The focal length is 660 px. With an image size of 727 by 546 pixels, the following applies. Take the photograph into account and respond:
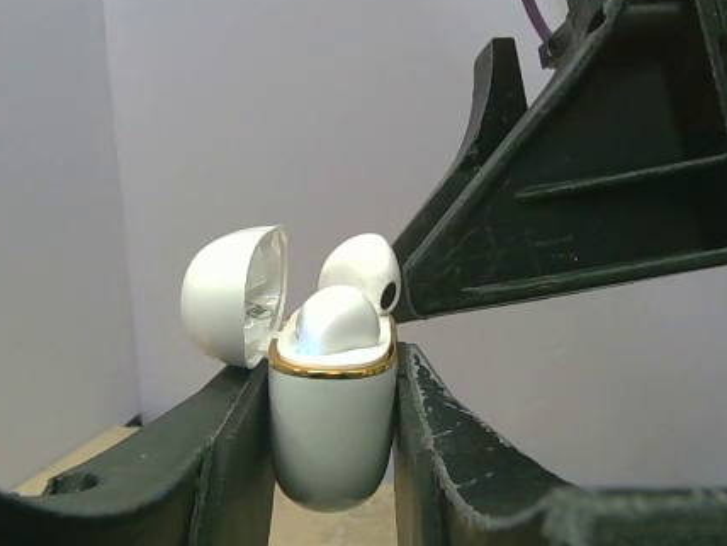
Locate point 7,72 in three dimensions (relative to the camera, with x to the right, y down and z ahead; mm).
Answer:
(-375, -211, 691)

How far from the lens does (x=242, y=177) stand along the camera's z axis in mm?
795

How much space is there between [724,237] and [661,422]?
0.600 metres

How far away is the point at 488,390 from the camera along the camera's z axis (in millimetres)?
748

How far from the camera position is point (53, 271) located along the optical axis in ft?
2.567

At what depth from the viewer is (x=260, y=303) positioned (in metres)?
0.124

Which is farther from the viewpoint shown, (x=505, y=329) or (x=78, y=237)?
(x=78, y=237)

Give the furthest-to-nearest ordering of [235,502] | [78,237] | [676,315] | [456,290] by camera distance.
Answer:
[78,237] > [676,315] > [456,290] > [235,502]

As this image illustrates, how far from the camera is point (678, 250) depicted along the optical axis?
0.158 m

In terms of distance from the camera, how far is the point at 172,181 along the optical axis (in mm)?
835

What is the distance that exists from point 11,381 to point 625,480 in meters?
0.685

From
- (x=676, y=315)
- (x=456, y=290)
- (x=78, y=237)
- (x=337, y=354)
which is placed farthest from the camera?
(x=78, y=237)

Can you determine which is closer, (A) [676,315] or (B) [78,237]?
(A) [676,315]

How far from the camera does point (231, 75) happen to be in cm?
76.0

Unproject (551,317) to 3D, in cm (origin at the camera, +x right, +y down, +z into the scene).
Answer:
(19.8, 4.6, 69.8)

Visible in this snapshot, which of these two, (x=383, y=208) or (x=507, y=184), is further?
(x=383, y=208)

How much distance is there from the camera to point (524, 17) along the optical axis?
2.043 feet

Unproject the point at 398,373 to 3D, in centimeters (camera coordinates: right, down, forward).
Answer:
(0.6, 1.8, 12.0)

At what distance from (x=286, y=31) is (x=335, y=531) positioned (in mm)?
533

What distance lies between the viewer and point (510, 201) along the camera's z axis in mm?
155

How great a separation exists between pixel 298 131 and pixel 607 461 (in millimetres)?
498

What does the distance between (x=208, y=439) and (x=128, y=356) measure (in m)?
0.891

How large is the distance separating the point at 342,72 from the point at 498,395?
1.298ft
